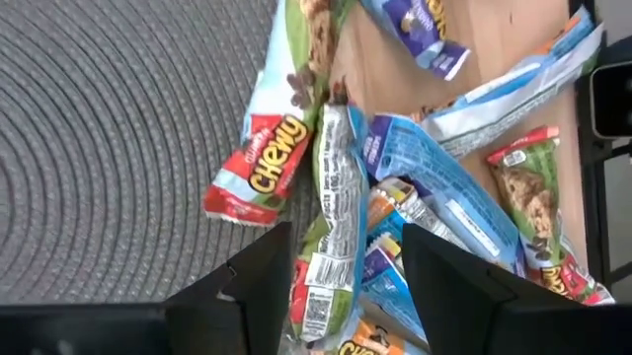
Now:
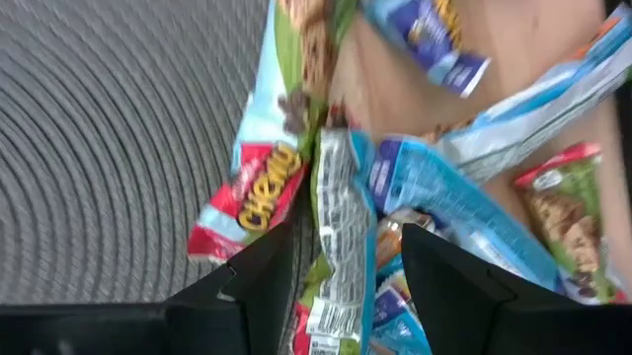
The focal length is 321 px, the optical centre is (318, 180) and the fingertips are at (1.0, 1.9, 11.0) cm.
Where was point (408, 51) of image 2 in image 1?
[399, 39]
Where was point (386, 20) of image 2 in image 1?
[381, 9]
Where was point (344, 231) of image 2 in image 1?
[341, 194]
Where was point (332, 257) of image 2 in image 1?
[331, 216]
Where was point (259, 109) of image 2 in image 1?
[268, 85]
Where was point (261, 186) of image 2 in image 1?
[270, 153]
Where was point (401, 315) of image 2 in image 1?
[386, 270]
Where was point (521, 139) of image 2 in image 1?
[494, 121]
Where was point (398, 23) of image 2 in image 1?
[392, 12]
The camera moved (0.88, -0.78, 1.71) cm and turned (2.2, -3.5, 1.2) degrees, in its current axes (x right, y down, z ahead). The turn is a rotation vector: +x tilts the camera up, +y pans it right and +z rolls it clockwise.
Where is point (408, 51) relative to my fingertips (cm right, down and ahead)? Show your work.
Same point in image 1: (399, 39)
Lens distortion: small
With the camera's turn undone = (399, 39) rotated by (-2.2, 3.5, -1.2) degrees = (416, 49)
Shift in x = 416 - 408 = 8 px, too small to triangulate
Estimated depth ≈ 13.5 cm
Right of the camera = (x - centre x) × depth / focal length = (408 - 318) × 13.5 / 321 = 3.8 cm
Down from the camera = (y - centre y) × depth / focal length = (51 - 180) × 13.5 / 321 = -5.4 cm
From the fingertips = (right, down, depth) - fingertips = (3.8, -5.4, 13.5) - (1.0, 1.9, 11.0) = (2.8, -7.3, 2.5) cm
Between the fingers? no
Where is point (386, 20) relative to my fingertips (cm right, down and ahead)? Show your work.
Same point in image 1: (381, 9)
Lens distortion: small
With the camera's turn undone = (381, 9) rotated by (-2.2, 3.5, -1.2) degrees = (397, 21)
Shift in x = 397 - 386 = 11 px
Pixels from centre = 397 - 318 = 79 px
Depth = (focal length × move right - pixels from centre × move ahead) / shift = (321 × 0.88 - 79 × 1.71) / 11 = (282.48 - 135.09) / 11 = 147.39 / 11 = 13.4 cm
Right of the camera = (x - centre x) × depth / focal length = (386 - 318) × 13.4 / 321 = 2.8 cm
Down from the camera = (y - centre y) × depth / focal length = (20 - 180) × 13.4 / 321 = -6.7 cm
From the fingertips = (right, down, depth) - fingertips = (2.8, -6.7, 13.4) - (1.0, 1.9, 11.0) = (1.8, -8.6, 2.4) cm
Between the fingers? no
